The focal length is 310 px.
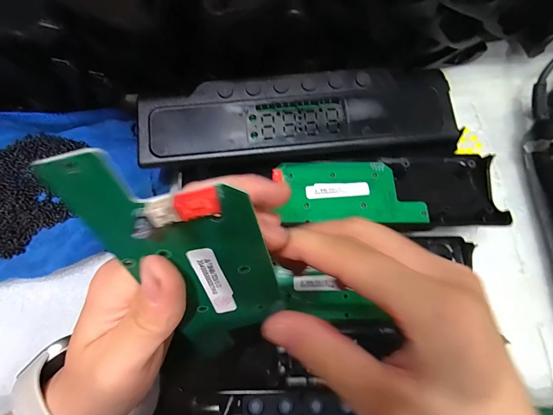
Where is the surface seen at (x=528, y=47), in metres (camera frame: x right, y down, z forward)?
(0.248, -0.157, 0.304)

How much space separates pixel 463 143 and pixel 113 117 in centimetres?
33.3

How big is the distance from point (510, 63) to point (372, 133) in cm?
21.3

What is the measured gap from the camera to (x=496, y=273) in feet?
0.858

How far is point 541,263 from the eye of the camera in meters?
0.251

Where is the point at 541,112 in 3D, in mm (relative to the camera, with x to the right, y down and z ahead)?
(230, -82, 268)

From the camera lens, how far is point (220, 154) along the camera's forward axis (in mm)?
231

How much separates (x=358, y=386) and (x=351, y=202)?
5.68 inches

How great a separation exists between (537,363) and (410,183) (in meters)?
0.167

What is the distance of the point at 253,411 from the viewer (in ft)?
0.728

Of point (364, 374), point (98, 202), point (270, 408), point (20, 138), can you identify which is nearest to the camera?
point (98, 202)

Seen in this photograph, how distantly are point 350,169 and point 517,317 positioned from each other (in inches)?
7.09

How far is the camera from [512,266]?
259 millimetres

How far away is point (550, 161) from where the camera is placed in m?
0.253

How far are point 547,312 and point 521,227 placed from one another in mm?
70

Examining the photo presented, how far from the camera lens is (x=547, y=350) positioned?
0.237m

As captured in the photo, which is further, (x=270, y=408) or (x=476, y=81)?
(x=476, y=81)

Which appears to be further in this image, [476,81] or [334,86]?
[476,81]

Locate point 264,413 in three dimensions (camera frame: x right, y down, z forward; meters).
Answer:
(-0.009, 0.148, 0.222)

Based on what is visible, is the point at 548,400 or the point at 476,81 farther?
the point at 476,81

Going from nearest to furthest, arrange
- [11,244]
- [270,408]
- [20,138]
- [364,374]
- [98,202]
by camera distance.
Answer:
[98,202] < [364,374] < [270,408] < [11,244] < [20,138]

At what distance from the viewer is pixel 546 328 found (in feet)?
0.786

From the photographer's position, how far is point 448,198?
0.249 metres
